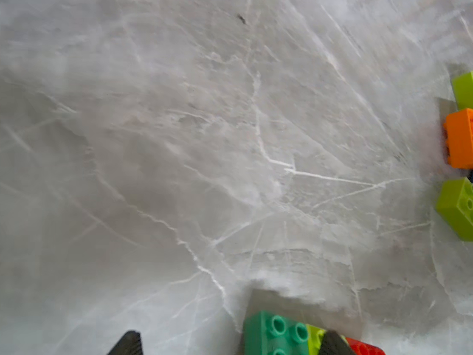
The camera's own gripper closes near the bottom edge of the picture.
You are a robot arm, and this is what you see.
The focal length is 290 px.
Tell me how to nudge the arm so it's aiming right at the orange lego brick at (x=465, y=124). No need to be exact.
Right: 22 cm / up: 2 cm.
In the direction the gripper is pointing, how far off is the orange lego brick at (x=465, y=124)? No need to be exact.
About 20 cm.
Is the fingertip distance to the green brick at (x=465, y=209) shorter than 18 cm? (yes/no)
No.
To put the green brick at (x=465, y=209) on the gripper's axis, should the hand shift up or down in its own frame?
Down.
